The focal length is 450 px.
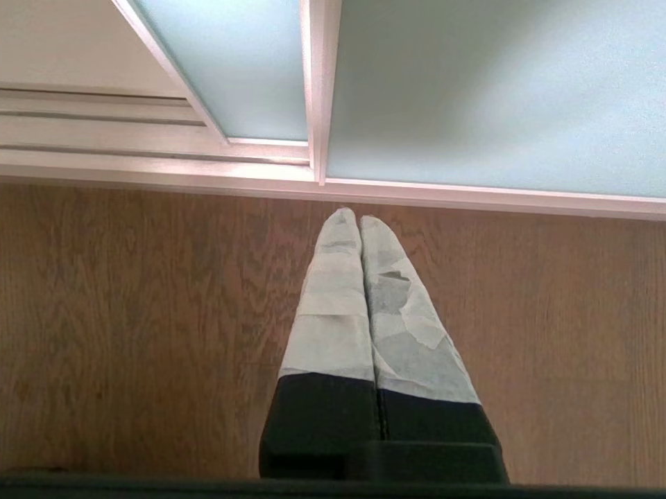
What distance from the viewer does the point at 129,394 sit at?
56.8cm

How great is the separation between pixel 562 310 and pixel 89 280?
0.64m

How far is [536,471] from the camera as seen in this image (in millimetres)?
588

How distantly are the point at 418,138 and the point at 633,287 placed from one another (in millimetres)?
433

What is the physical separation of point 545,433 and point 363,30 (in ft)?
1.91

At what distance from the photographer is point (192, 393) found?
573 millimetres

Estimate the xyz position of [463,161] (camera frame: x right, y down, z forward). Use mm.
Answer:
(135, -93, 467)

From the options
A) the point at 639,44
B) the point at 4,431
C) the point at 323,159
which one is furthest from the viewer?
the point at 4,431

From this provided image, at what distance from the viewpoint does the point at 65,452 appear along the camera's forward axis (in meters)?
0.56

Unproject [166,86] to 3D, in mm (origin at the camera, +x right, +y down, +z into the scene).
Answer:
(-198, -193, 512)

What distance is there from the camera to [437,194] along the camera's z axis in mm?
589

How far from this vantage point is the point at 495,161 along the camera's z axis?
0.46 metres

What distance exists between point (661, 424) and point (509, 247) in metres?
0.31

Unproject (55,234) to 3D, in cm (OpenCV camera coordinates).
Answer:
(-37.4, -2.0, 57.3)

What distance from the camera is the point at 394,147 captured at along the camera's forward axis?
432 mm

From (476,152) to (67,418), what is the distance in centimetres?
59.9

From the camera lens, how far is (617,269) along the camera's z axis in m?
0.62

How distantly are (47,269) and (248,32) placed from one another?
0.47m

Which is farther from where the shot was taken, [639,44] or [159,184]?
[159,184]

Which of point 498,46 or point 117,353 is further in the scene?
point 117,353

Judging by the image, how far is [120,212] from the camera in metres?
0.58

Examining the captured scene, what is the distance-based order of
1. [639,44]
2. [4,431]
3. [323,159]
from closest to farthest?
[639,44]
[323,159]
[4,431]

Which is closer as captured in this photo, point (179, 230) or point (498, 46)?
point (498, 46)
